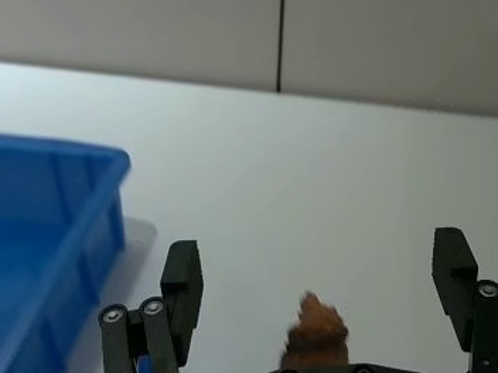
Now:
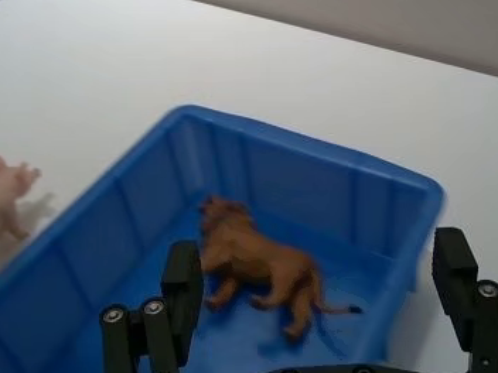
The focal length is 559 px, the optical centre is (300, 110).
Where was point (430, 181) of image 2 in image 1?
[117, 149]
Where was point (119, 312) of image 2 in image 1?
on the gripper
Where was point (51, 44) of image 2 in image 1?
out of view
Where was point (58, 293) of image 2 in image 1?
out of view
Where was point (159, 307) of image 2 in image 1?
on the gripper
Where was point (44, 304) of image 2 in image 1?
out of view
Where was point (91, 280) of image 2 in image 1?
out of view
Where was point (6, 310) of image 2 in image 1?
out of view
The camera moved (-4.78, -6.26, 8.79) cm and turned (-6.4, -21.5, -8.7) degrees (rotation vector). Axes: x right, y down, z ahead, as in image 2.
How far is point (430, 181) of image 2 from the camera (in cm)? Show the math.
In image 1: (117, 149)
Lens distortion: small
Without the rotation = (117, 149) rotated by (6.4, 21.5, 8.7) degrees = (333, 74)
Shift in y = 74 − 181 = -107 px
Pixels from centre = 74 − 110 = -36 px
Depth = (focal length × move down − pixels from centre × move ahead) ÷ shift = (559 × (-6.26) − (-36) × 8.79) ÷ (-107) = (-3499.34 − (-316.44)) ÷ (-107) = -3182.9 ÷ (-107) = 29.7 cm
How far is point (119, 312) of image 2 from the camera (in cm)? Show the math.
In image 1: it moves with the camera, so can't triangulate
Depth by eye ≈ 14.6 cm
